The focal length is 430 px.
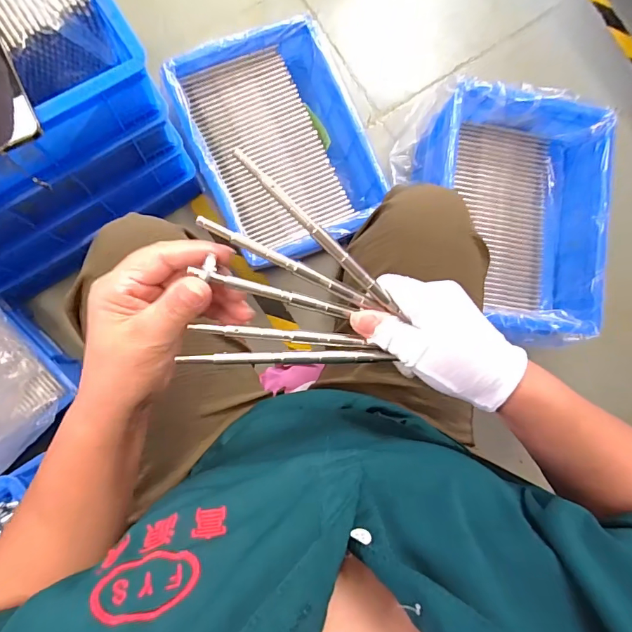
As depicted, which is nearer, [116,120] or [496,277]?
[116,120]

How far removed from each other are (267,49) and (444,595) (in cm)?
92.9

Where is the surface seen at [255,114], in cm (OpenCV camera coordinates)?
(-11.6, -38.9, 83.5)

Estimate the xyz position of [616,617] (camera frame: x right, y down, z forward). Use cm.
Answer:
(12.3, 12.3, 17.5)

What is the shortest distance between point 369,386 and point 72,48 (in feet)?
1.74

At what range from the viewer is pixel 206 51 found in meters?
0.79

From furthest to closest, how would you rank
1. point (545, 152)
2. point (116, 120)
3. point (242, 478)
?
point (545, 152) → point (116, 120) → point (242, 478)

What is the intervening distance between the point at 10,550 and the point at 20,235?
0.48 m

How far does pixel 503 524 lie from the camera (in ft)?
0.75

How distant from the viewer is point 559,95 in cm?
73.1

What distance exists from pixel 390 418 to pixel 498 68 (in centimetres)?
85.9

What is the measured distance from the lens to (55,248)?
70.1 cm

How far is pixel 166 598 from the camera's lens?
0.641 ft

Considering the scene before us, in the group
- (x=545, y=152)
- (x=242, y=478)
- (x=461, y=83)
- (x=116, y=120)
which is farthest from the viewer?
(x=545, y=152)

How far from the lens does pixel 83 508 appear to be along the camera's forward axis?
11.46 inches

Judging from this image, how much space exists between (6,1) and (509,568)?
2.216 ft

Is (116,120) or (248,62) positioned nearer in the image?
(116,120)

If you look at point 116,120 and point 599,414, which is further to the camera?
point 116,120

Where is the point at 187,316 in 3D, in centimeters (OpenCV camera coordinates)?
(-7.9, 0.0, 26.5)

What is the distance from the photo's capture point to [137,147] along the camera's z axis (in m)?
0.61

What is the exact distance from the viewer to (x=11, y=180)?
535mm

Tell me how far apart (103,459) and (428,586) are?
22.4cm

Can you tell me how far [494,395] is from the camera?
28.8cm
